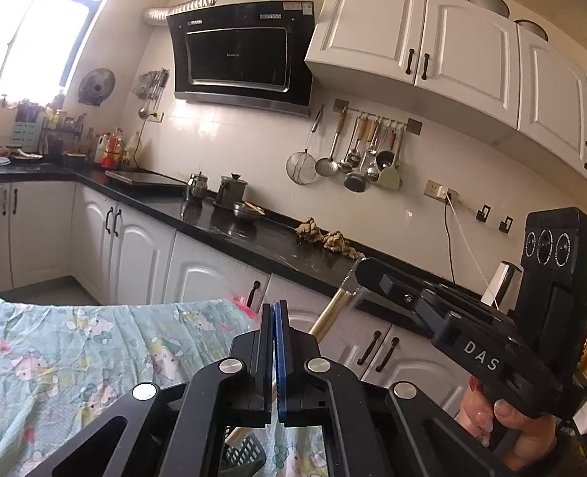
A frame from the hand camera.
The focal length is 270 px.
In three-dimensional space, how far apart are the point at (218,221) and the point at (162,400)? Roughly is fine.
101 centimetres
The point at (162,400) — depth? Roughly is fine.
6 centimetres
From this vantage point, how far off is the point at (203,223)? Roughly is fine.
93 centimetres
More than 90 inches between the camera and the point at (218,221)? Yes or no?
no
